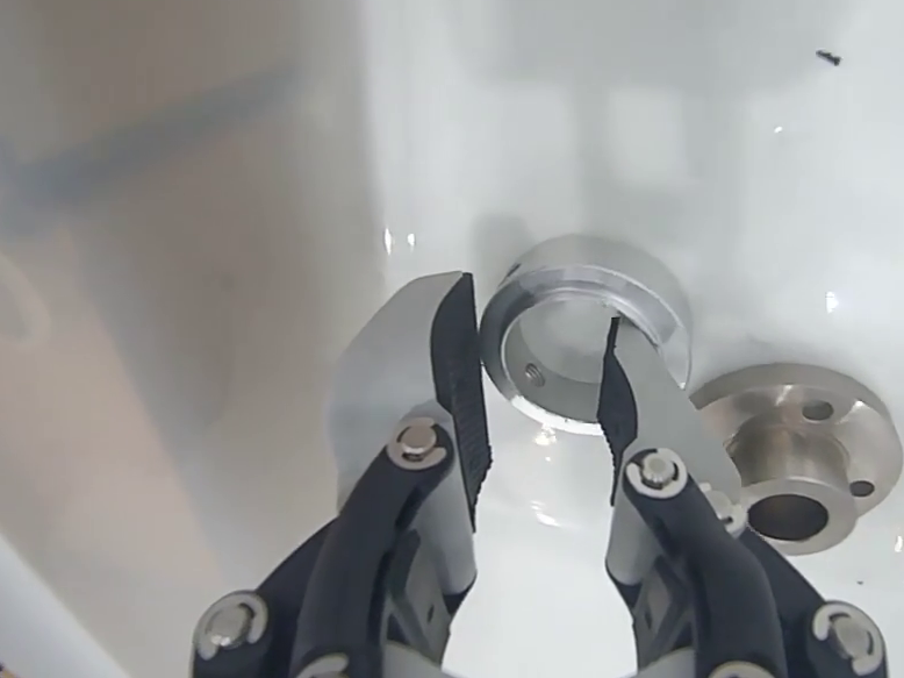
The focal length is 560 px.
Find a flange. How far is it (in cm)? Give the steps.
Position in the image: (811, 440)
Endpoints: (771, 364), (848, 533)
Size in pixels = sqrt((848 - 771)^2 + (533 - 364)^2) = 186 px
Physical size: about 4.4 cm
Depth = focal length * physical size / size in pixels = 560 * 4.4 / 186 = 13.2 cm
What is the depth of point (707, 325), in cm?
13.1
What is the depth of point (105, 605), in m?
0.087
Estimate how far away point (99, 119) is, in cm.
7.0
